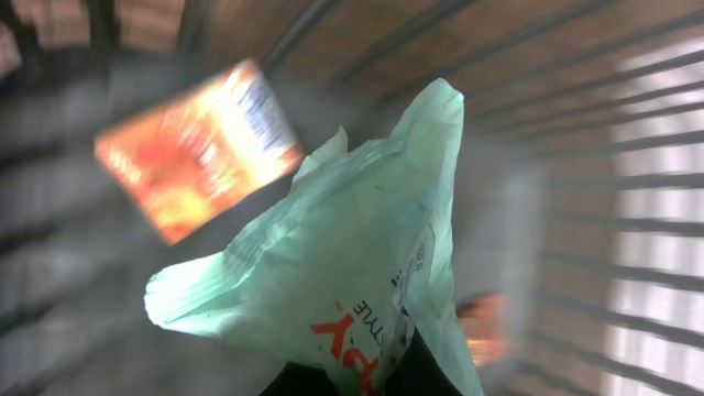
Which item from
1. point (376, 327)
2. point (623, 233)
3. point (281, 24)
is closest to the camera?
point (376, 327)

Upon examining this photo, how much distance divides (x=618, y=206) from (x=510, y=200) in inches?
3.01

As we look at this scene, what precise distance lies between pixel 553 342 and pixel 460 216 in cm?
13.4

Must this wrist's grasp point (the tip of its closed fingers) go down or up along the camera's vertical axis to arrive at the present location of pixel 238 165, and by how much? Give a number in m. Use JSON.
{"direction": "up", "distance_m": 0.049}

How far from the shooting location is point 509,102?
0.704 ft

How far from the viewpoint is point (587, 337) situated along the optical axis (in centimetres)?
27.4

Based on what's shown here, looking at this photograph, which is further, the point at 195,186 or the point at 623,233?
the point at 623,233

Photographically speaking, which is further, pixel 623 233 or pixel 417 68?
pixel 623 233

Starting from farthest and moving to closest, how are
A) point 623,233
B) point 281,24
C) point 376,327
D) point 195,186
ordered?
point 623,233 > point 195,186 > point 281,24 > point 376,327

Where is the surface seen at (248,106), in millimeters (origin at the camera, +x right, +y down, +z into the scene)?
(-50, -44, 168)

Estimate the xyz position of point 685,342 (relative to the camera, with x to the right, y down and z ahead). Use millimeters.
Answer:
(214, 93, 229)

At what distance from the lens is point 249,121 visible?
0.170m

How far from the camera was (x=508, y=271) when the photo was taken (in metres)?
0.313

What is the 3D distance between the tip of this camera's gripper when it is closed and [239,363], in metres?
0.138

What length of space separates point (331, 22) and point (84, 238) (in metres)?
0.145

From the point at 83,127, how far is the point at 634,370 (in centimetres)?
36.5

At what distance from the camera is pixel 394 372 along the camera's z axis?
0.062m

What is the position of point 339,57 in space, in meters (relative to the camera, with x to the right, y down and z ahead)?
(-0.007, -0.065, 0.166)

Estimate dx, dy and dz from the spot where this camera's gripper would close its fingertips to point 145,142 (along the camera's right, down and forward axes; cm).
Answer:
(-8.8, -5.7, 5.5)

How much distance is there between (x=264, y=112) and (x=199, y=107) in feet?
0.095

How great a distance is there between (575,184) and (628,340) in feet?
0.390

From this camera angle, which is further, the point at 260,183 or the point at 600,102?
the point at 600,102

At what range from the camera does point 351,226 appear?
0.077m

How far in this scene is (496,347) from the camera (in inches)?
11.74

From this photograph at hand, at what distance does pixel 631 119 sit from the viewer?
22.8cm

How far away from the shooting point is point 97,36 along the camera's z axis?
15.0cm

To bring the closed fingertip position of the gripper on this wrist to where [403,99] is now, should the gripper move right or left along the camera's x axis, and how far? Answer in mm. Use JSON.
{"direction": "right", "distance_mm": 30}
